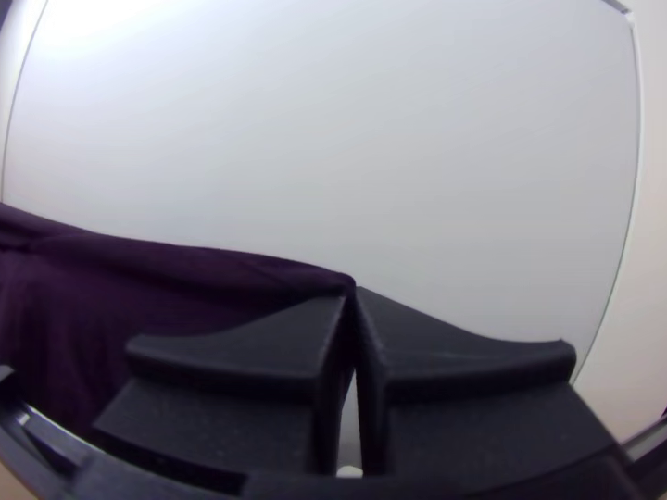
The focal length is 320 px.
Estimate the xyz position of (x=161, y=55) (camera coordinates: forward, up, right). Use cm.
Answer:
(50.7, 39.4, -37.4)

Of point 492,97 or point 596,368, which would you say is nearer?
point 492,97

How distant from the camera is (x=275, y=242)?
1.878ft

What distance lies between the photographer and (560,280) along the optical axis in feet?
1.832

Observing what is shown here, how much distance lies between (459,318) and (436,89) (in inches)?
17.34

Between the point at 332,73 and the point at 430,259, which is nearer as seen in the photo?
the point at 332,73

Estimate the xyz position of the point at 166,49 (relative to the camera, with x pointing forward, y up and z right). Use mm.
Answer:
(504, 406, -364)

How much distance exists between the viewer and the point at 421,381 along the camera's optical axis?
0.126ft

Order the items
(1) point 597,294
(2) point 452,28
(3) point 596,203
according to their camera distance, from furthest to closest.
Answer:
(1) point 597,294 > (3) point 596,203 > (2) point 452,28

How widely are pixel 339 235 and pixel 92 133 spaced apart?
0.621 meters

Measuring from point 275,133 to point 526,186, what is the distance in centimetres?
48.2

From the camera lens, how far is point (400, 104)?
50.7cm

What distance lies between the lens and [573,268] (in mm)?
551

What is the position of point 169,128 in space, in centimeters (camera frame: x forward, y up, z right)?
(53.8, 23.0, -32.9)

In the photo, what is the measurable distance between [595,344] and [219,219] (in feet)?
2.944

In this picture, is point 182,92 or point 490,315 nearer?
point 182,92

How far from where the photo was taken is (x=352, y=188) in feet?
1.788

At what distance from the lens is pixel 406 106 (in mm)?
507

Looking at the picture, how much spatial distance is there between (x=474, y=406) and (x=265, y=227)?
1.808 feet

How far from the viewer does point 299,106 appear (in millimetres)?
519

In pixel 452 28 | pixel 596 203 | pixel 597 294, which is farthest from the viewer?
pixel 597 294

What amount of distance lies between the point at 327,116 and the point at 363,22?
0.200 metres

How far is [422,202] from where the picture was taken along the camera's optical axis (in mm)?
543
